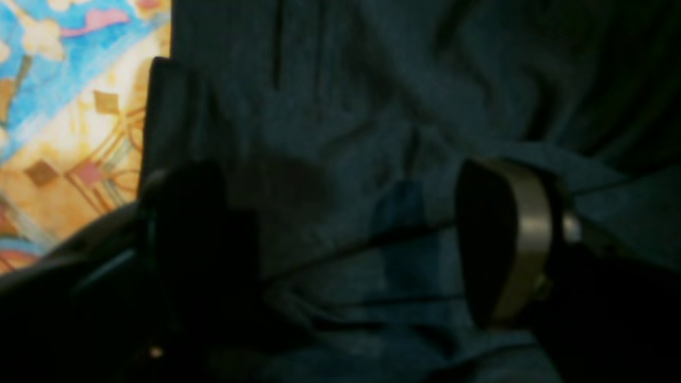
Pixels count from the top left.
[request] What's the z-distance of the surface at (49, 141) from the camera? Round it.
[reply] 0.14 m
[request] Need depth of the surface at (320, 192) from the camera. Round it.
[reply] 0.15 m
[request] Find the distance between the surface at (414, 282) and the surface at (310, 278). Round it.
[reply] 0.04 m
